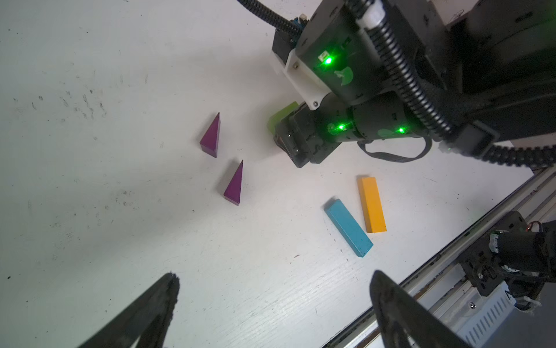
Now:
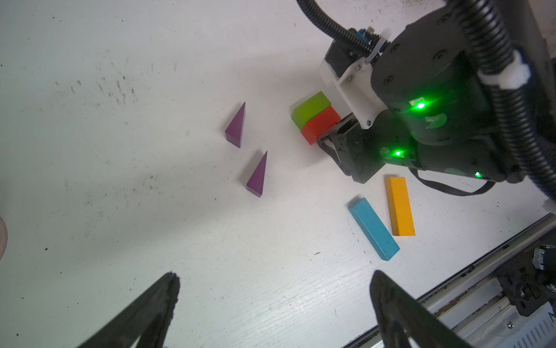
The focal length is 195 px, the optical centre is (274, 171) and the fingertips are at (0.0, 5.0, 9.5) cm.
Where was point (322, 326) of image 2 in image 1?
[304, 327]
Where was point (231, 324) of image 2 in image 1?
[214, 335]
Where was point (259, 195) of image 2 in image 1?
[237, 203]
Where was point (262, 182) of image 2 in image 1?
[240, 190]
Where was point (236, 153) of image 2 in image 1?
[212, 164]
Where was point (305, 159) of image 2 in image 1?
[281, 165]
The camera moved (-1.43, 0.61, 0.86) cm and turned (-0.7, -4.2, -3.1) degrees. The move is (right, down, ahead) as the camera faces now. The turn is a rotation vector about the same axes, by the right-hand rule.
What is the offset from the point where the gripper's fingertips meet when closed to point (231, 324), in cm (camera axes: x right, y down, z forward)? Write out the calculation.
Match in image 1: (214, 335)
Lens distortion: small, but non-square pixels can throw off triangulation
Depth by eye: about 25.6 cm
Right of the camera: about -5.6 cm
Down from the camera: about 18.9 cm
Offset = (right, down, depth) - fingertips = (-5.6, 18.9, 25.6) - (0.0, 5.0, 9.5) = (-5.6, 13.9, 16.1) cm
Between the fingers? no
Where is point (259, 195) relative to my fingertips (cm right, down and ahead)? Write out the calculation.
Match in image 1: (237, 203)
Lens distortion: small
Without the rotation = (237, 203) rotated by (0.7, 4.2, 3.1) degrees = (250, 199)
Shift in x = 250 - 259 = -9 px, too small to triangulate
Depth by eye: about 27.8 cm
Right of the camera: about -2.1 cm
Down from the camera: about 3.2 cm
Offset = (right, down, depth) - fingertips = (-2.1, 3.2, 27.8) - (0.0, 5.0, 9.5) = (-2.1, -1.8, 18.3) cm
Between the fingers? no
